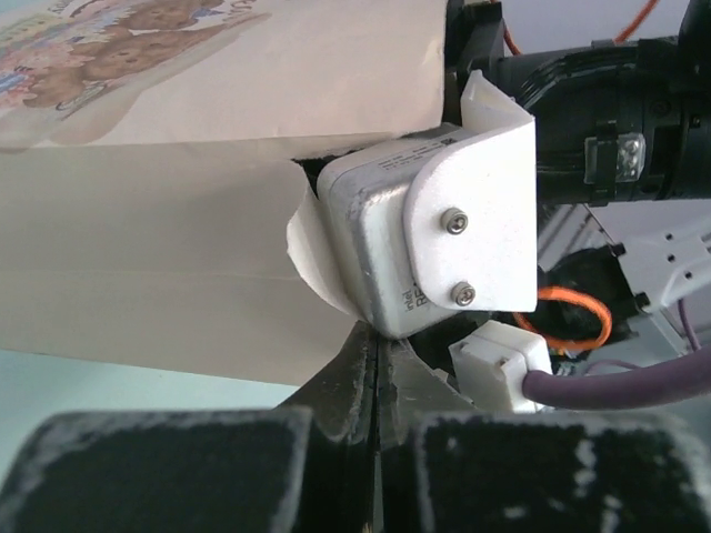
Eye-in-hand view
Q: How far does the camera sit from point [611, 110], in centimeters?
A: I'd say 14.7 cm.
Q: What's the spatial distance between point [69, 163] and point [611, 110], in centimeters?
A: That's roughly 16.7 cm.
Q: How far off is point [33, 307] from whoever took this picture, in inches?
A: Point [33, 307] sits about 7.8 in away.
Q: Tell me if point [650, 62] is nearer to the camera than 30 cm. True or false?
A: true
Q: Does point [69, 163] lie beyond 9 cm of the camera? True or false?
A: true
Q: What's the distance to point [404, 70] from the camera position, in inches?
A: Approximately 4.9 in.
